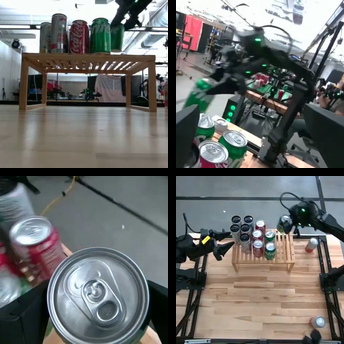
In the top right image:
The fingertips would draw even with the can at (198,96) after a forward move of 10 inches.
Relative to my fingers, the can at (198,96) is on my left.
